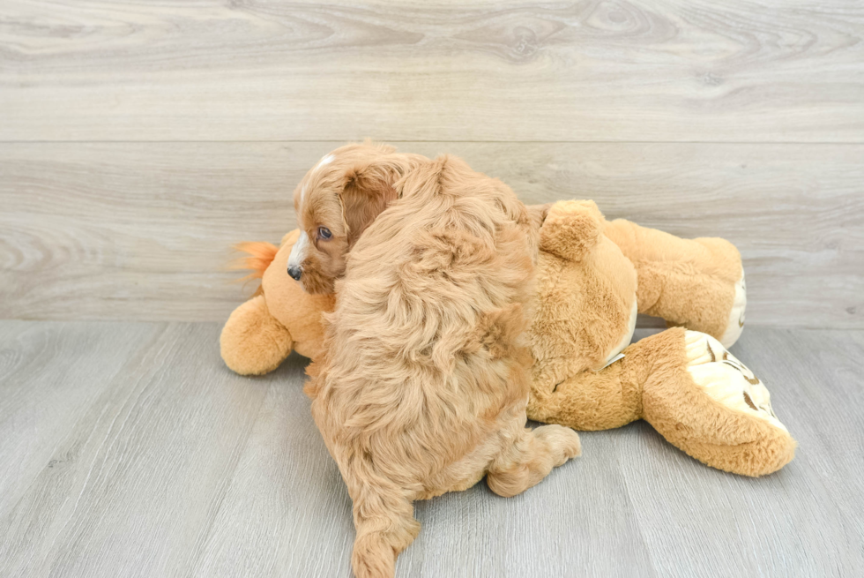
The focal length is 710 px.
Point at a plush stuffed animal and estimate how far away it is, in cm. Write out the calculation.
Position in the image: (592, 338)
Endpoints: (239, 307), (763, 386)
Size in the image = sqrt((763 - 239)^2 + (386 - 307)^2) = 530 px
True size ≈ 46.0 cm
Depth = focal length * true size / size in the image = 710 * 46.0 / 530 = 61.6 cm
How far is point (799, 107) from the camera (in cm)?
68.9
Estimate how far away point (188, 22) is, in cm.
68.6
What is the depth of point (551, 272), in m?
0.598
